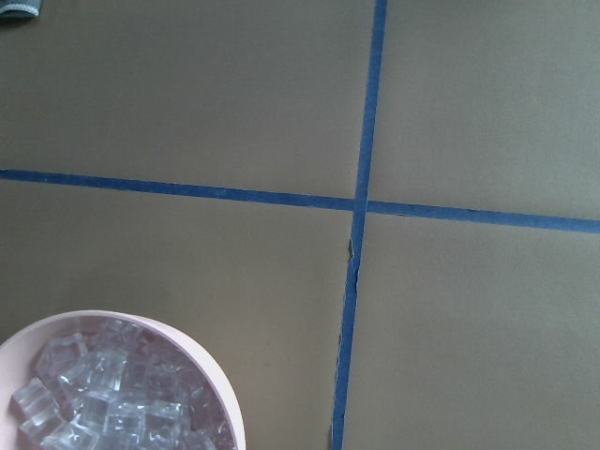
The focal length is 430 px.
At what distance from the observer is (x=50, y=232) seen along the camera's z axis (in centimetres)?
39.9

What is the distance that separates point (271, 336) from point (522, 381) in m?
0.202

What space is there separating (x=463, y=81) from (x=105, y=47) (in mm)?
325

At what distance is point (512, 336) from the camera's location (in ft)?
1.120

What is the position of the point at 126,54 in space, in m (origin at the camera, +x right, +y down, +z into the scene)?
(-0.163, -0.157, 0.403)

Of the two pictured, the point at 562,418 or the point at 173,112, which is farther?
the point at 173,112

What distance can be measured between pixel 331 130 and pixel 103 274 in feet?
0.785

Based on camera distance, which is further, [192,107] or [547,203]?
[192,107]

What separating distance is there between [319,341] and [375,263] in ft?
0.261

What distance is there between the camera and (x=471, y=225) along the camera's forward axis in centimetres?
35.2

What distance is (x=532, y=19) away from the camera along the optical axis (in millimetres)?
357

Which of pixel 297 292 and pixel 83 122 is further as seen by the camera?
pixel 83 122

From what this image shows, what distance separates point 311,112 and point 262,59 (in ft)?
0.220

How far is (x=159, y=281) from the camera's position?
15.02 inches

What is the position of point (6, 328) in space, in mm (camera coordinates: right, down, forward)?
(-271, 97, 397)

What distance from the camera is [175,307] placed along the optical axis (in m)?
0.378

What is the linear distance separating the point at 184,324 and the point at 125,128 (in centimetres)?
18.6

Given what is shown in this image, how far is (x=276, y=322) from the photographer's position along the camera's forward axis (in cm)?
36.5

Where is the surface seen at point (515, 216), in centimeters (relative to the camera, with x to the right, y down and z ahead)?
(17.2, -0.6, 34.8)

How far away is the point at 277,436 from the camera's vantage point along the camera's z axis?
0.358 metres

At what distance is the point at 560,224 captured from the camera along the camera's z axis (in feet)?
1.126
